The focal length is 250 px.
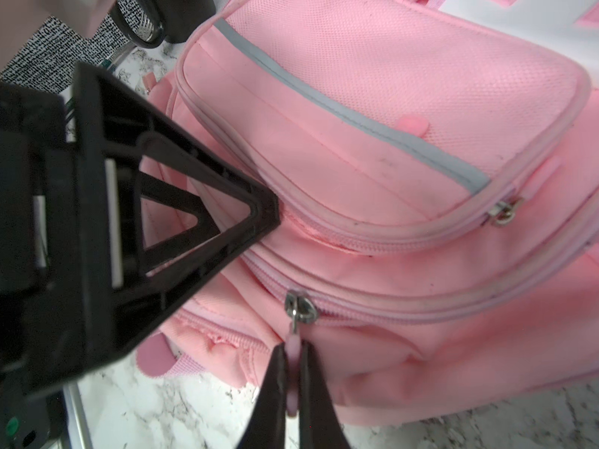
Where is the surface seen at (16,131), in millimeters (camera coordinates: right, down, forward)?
(-71, -22, 61)

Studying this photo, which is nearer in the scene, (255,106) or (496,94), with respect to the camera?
(496,94)

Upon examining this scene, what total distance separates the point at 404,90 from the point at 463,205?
5.8 centimetres

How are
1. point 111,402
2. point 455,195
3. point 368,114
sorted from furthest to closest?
point 111,402 > point 368,114 > point 455,195

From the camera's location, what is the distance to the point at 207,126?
132mm

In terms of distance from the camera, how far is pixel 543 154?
0.320 ft

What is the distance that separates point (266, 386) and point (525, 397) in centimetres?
14.9

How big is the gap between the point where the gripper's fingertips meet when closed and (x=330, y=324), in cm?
2.0

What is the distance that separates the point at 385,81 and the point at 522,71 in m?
0.055

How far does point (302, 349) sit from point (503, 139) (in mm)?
109

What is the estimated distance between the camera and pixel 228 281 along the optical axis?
0.118m

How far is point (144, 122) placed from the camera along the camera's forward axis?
0.079 metres

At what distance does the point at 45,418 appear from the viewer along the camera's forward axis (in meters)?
0.184

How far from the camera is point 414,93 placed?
0.117 metres

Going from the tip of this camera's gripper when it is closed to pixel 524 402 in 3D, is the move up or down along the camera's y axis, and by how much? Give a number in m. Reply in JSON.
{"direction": "down", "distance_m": 0.038}

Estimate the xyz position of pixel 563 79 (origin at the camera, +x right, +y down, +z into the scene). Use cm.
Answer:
(10.7, -5.5, 10.3)

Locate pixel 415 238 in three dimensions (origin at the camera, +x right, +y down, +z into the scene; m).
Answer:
(0.046, 0.005, 0.101)

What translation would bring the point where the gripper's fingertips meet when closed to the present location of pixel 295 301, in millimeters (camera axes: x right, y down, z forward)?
(-1, -19, 9)

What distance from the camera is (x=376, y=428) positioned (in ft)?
0.478

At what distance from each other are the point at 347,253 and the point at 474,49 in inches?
4.27

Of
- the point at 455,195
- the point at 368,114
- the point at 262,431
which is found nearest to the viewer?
the point at 262,431

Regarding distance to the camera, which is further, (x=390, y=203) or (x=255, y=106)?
(x=255, y=106)

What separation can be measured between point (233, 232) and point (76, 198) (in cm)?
5.0

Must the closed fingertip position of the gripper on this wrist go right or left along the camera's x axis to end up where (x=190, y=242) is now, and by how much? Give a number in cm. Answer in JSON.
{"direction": "left", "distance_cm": 5.5}

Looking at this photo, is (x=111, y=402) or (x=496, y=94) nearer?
(x=496, y=94)

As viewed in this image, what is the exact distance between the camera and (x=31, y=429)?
0.598 feet

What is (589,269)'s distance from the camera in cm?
10.4
